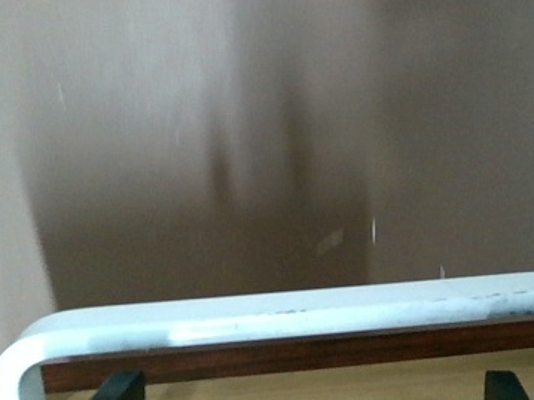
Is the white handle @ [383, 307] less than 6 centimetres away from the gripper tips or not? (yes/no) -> Yes.
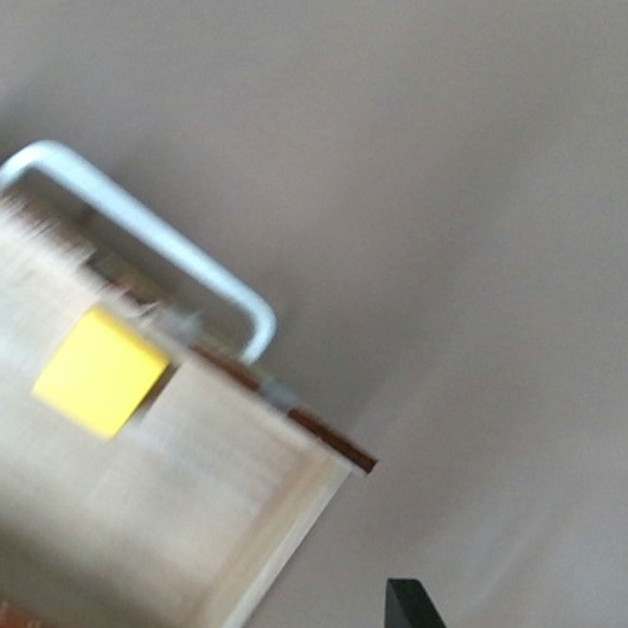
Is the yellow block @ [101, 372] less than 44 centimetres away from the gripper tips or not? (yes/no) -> Yes.
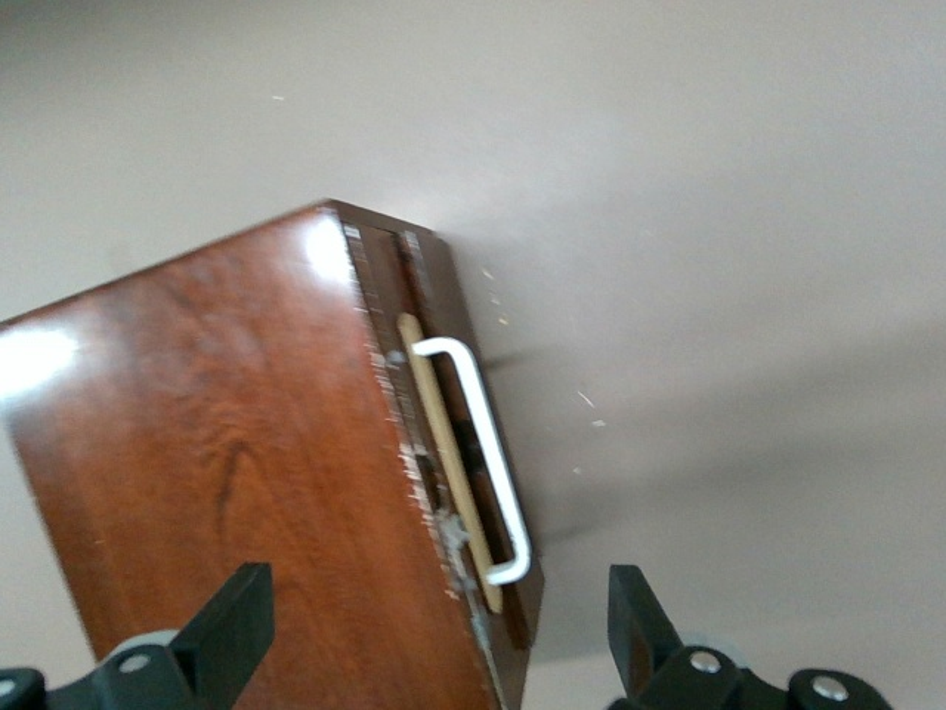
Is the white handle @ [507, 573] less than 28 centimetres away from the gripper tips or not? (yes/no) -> Yes.
